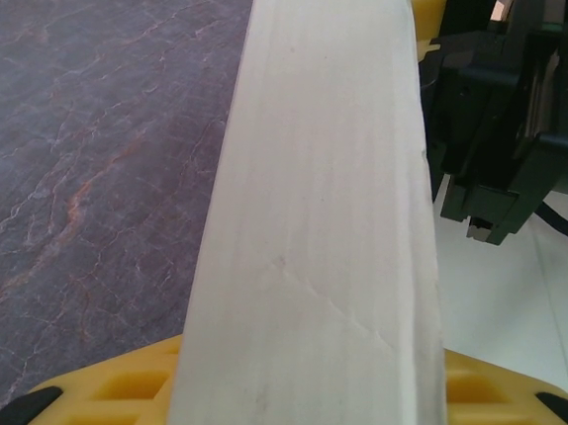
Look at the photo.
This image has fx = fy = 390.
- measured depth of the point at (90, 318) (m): 0.223
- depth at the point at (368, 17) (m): 0.084
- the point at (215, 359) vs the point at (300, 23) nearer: point at (215, 359)
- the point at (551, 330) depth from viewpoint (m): 0.243
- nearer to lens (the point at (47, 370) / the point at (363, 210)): point at (363, 210)
